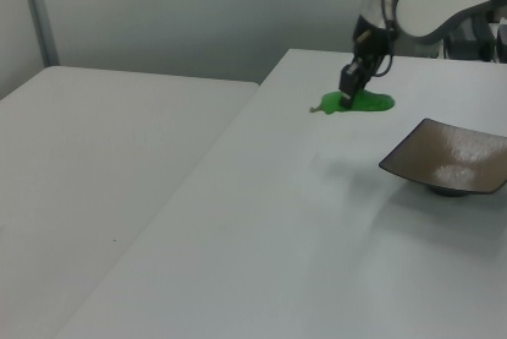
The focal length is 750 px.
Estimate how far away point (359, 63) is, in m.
1.259
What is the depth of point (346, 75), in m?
1.257
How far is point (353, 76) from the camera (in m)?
1.251
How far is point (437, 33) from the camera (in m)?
1.055
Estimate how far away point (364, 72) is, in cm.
128.4
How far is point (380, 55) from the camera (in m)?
1.244
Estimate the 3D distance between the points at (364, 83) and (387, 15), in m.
0.185
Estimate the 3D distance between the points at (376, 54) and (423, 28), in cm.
19.2
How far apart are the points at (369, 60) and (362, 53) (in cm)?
3.1
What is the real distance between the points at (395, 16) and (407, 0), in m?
0.035
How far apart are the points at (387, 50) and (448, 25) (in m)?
0.208
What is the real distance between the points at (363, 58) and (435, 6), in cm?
23.2
